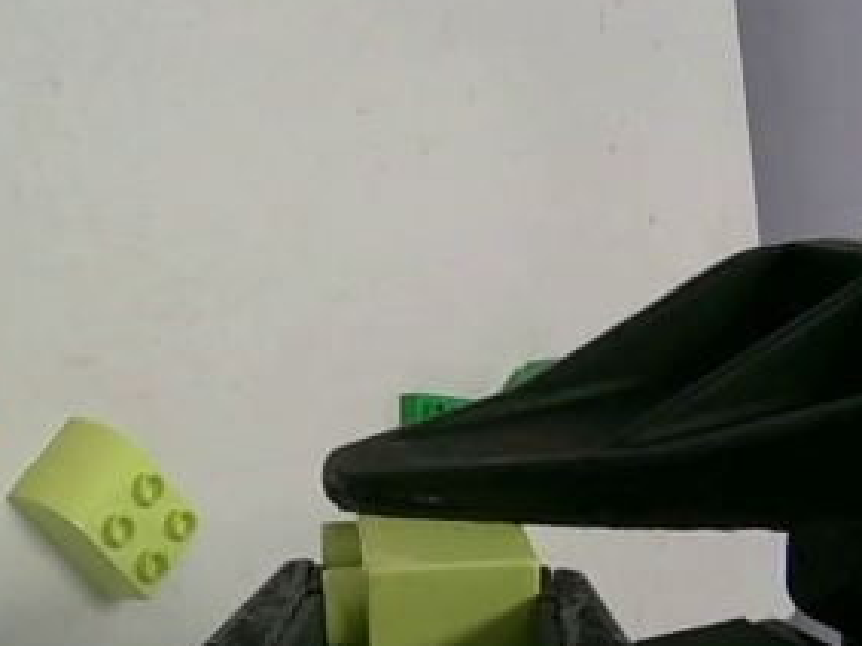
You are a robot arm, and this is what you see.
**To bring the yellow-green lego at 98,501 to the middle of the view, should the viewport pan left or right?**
left

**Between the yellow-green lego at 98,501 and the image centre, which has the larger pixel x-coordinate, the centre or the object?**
the centre

